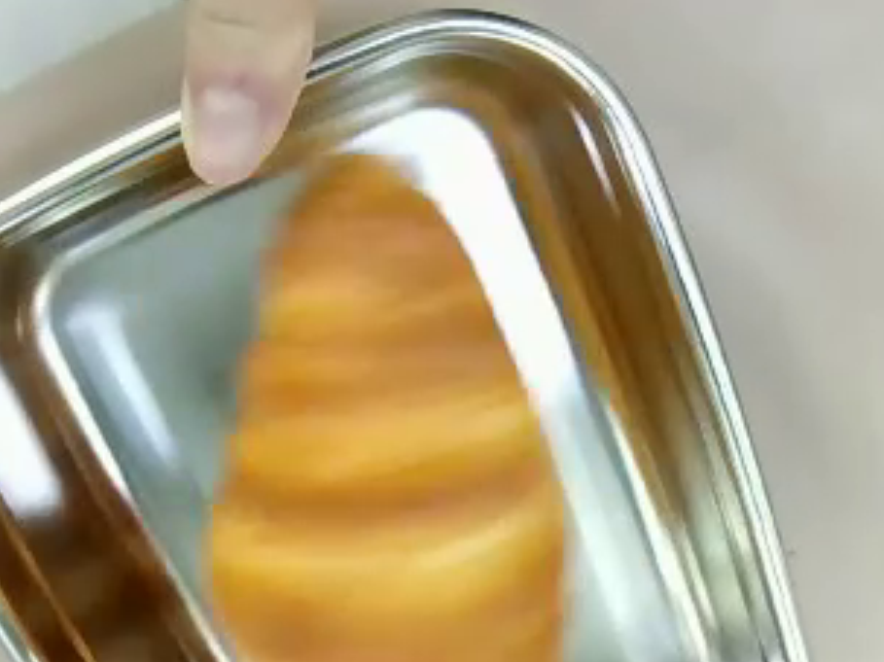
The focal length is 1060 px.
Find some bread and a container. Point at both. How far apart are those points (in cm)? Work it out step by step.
Bread: at (383, 526), depth ~ 17.6 cm
Container: at (109, 360), depth ~ 21.1 cm
Offset in the image plane ~ 6.3 cm
Depth offset = 21.1 - 17.6 = 3.5 cm
Distance = sqrt(offset in the image plane**2 + depth offset**2) = sqrt(6.3**2 + 3.5**2) = 7.2 cm
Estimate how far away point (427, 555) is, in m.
0.177
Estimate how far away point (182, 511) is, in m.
0.223
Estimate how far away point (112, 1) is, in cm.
100.8
